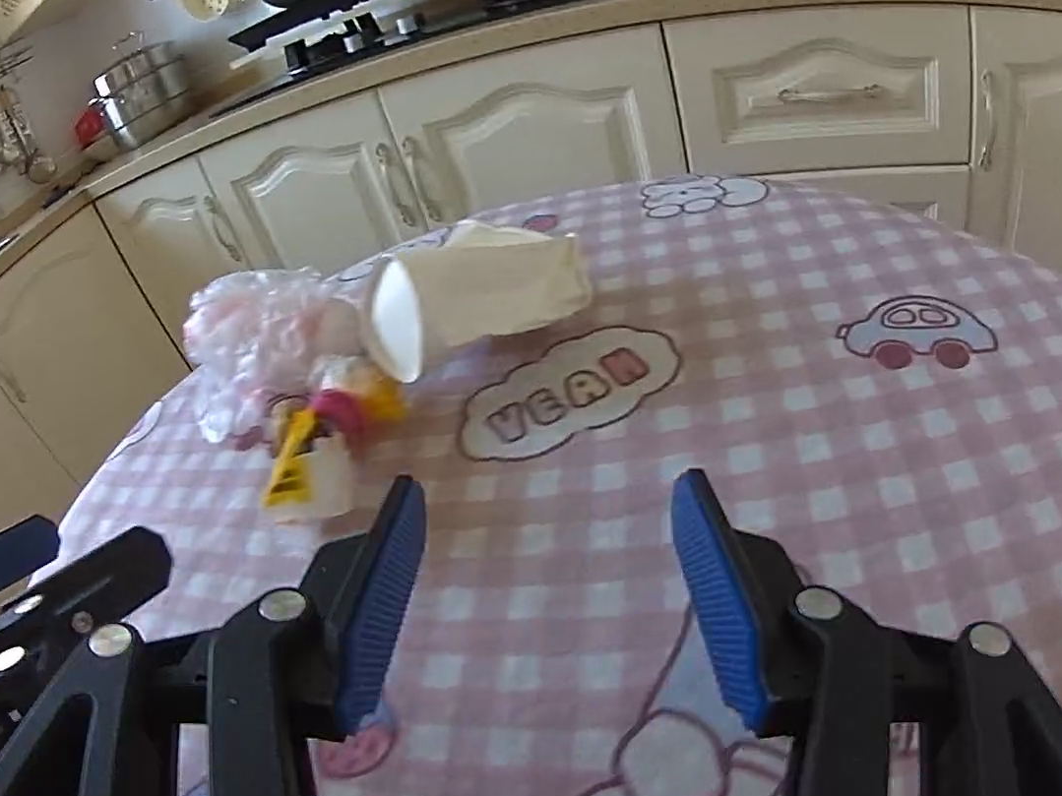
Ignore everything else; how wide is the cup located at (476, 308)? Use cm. 4.4
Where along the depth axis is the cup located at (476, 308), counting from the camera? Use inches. 9.2
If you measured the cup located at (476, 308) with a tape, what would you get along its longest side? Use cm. 10.5
